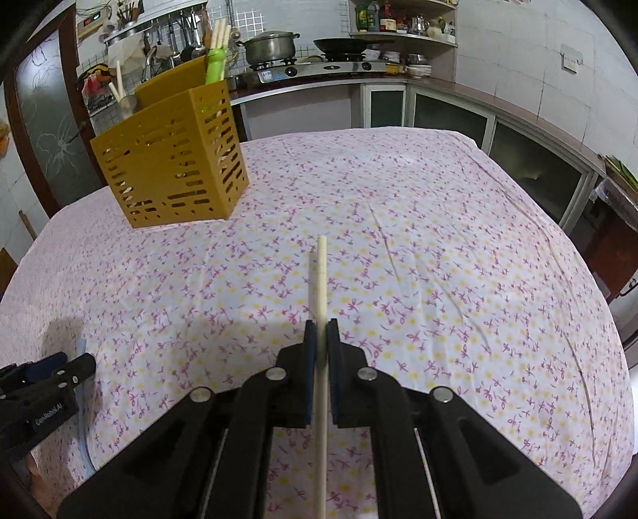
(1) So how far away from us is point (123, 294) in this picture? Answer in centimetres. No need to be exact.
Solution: 17cm
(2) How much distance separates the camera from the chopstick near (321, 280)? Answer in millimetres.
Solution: 152mm
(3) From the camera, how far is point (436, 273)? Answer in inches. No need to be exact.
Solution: 6in
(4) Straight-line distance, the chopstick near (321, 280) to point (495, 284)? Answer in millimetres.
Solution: 127mm
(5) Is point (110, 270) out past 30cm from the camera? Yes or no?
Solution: No
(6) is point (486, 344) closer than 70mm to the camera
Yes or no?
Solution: No
